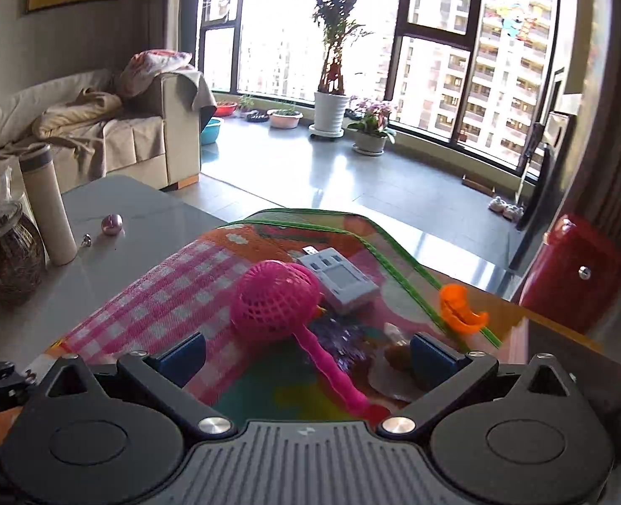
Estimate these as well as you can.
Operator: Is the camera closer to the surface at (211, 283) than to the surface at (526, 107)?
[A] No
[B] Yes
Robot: [B]
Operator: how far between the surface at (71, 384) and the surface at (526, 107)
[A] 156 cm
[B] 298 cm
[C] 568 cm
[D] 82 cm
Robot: [B]
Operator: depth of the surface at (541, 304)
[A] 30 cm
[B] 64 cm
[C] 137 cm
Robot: [B]
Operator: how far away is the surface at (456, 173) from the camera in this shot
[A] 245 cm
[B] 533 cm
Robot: [A]
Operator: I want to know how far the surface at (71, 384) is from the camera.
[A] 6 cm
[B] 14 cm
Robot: [A]
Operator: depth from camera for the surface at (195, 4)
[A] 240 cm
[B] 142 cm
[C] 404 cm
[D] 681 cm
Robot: [B]
